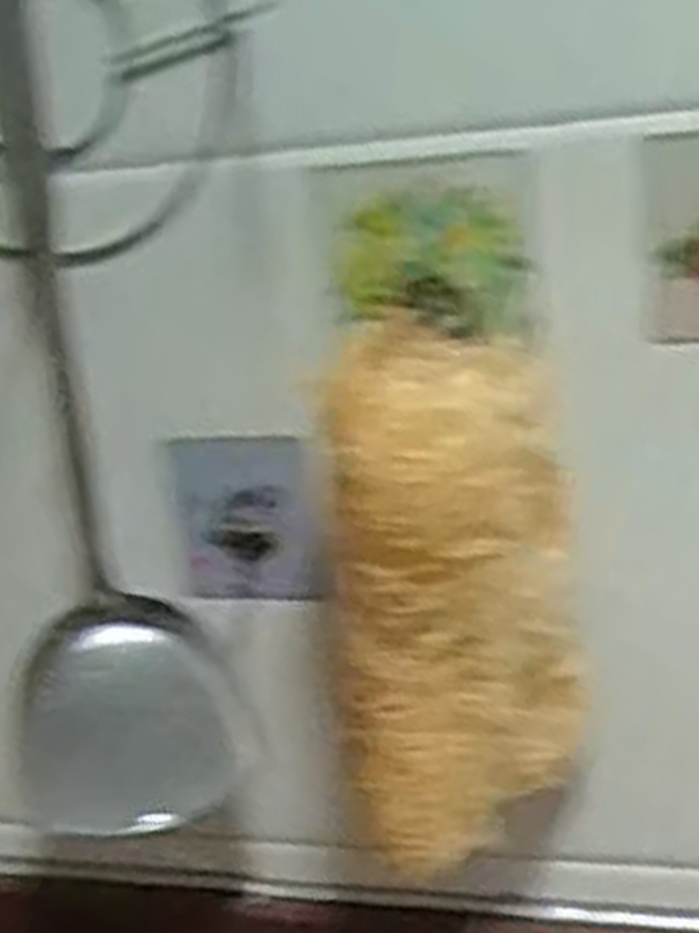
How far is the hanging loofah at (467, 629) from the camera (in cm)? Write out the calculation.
Edges: (409, 317), (440, 874)
Physical size ≈ 19.8 cm
Size in the image = √((440 - 409)² + (874 - 317)²) = 558 px
Focal length ≈ 1520 px
Distance from the camera = focal length × physical size / size in the image = 1520 × 19.8 / 558 = 53.9 cm
